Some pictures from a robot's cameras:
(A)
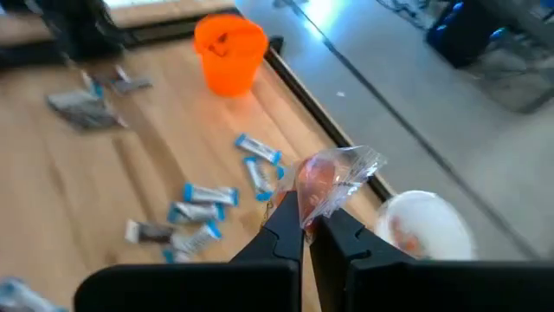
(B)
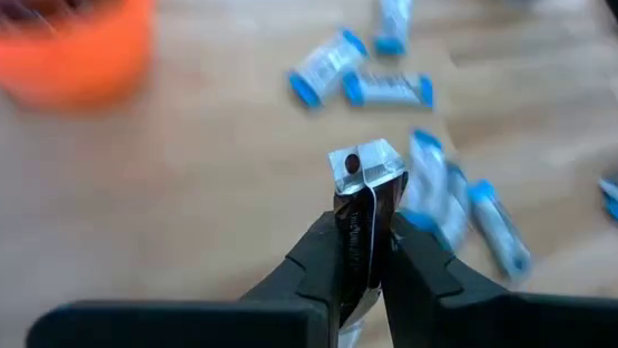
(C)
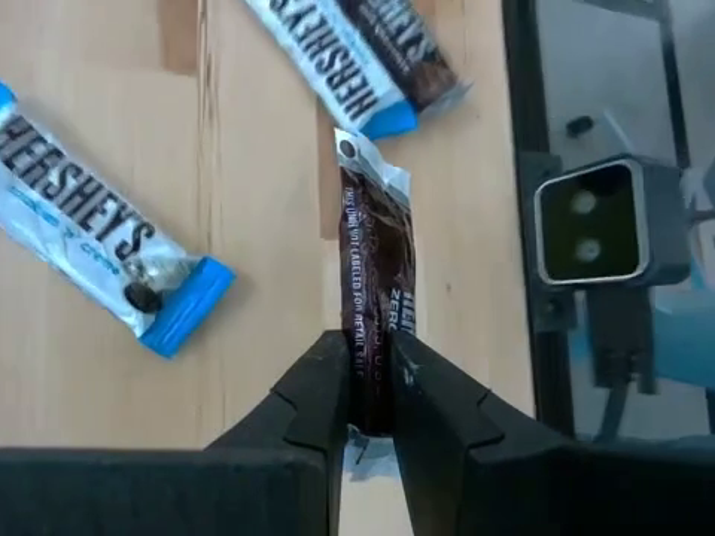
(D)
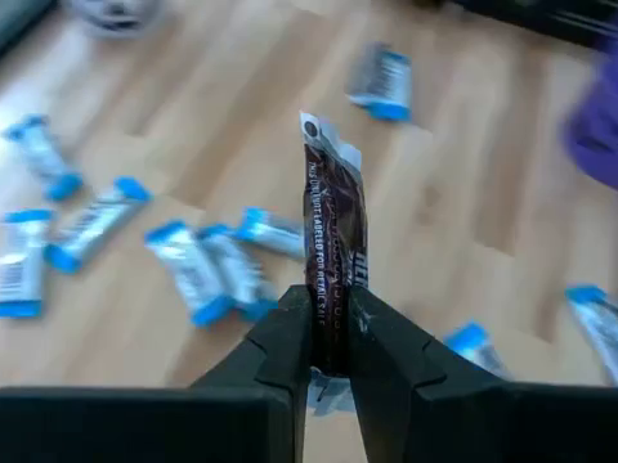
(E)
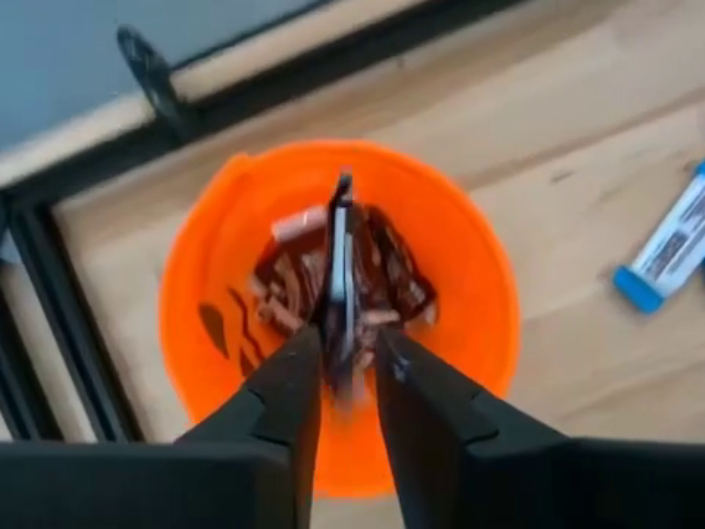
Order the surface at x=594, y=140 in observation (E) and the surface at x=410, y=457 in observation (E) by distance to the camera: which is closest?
surface at x=410, y=457 in observation (E)
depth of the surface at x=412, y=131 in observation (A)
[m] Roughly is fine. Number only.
2.02
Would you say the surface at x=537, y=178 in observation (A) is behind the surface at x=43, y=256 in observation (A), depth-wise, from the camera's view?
Yes
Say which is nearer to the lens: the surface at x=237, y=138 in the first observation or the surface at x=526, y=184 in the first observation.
surface at x=237, y=138 in the first observation
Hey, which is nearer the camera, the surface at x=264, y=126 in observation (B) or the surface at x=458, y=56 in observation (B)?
surface at x=264, y=126 in observation (B)
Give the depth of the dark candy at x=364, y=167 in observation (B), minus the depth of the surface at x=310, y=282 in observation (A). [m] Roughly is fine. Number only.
-0.38
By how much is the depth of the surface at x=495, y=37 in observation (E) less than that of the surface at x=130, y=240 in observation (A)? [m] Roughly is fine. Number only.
0.13
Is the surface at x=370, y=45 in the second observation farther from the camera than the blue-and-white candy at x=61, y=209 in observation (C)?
Yes
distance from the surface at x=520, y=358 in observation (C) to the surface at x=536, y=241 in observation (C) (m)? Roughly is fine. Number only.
0.05
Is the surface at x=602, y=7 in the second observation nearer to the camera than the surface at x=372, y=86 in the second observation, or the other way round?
surface at x=372, y=86 in the second observation
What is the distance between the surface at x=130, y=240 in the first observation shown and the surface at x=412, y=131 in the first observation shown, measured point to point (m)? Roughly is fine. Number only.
2.00
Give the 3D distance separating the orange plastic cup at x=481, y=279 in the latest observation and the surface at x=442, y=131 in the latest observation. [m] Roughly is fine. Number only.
0.13
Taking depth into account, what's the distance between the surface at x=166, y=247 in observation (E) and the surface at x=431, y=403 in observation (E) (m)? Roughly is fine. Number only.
0.27
